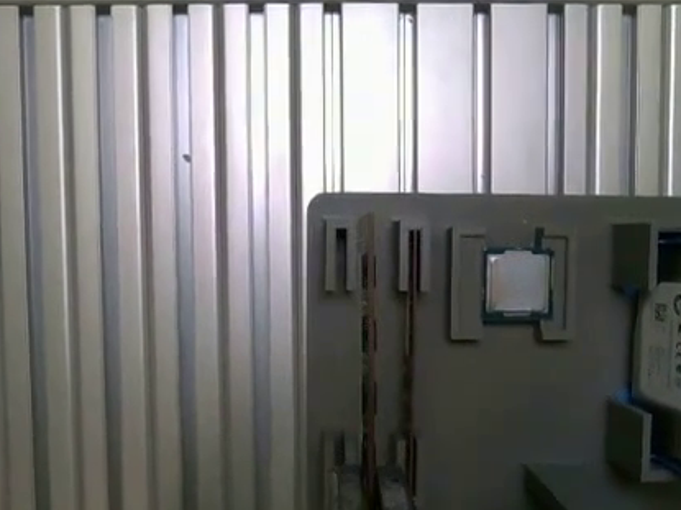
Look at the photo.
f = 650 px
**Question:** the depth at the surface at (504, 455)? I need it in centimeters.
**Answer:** 34.2 centimeters

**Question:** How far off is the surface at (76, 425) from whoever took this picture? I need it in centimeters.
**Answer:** 33.8 centimeters

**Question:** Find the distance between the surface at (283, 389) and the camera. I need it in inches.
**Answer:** 13.5 inches

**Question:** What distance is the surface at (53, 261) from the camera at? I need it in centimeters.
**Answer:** 33.6 centimeters

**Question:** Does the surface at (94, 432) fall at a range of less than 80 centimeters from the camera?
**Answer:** Yes

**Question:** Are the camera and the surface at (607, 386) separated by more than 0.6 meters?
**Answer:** No

